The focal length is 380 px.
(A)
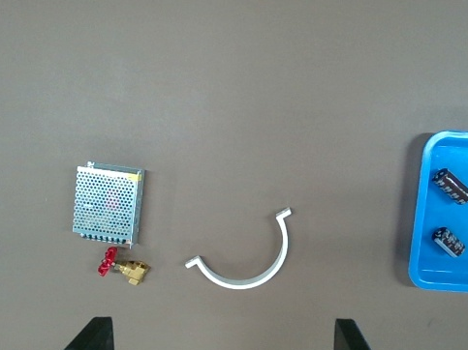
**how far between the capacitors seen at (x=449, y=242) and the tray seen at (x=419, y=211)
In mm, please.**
74 mm

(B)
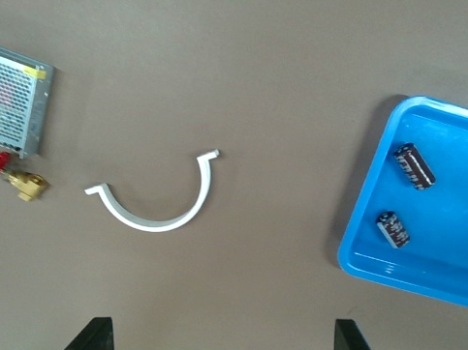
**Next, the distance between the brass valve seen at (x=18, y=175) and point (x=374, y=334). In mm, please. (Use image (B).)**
600 mm

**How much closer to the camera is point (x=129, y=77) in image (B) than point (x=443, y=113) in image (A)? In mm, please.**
87 mm

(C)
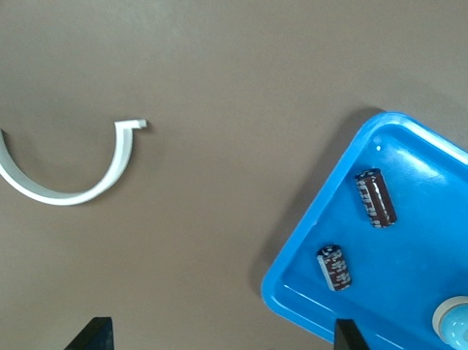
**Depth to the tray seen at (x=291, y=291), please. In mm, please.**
451 mm

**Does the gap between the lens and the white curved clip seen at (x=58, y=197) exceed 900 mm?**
no

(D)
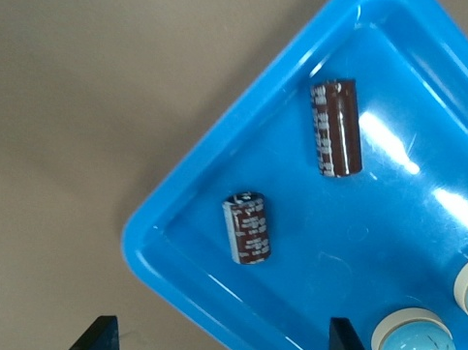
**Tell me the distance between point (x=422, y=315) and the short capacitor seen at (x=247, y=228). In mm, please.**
168 mm

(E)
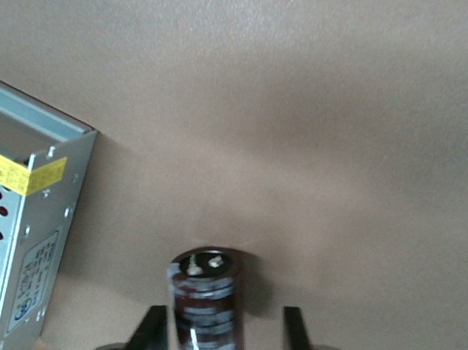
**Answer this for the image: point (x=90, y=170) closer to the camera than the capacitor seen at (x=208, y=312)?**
no

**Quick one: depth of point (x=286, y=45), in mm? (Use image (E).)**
133 mm

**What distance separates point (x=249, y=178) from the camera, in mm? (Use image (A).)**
633 mm

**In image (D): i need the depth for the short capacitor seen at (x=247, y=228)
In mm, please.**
261 mm

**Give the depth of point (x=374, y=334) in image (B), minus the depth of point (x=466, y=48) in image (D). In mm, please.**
362 mm

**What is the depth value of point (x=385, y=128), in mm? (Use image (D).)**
267 mm

